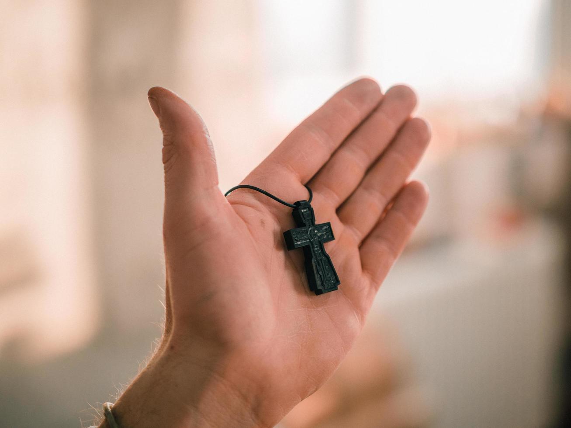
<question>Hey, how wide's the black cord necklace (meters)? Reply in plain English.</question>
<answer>Around 0.022 m, I'd say.</answer>
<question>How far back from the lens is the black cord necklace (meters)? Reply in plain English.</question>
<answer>Estimated at 0.299 m.</answer>
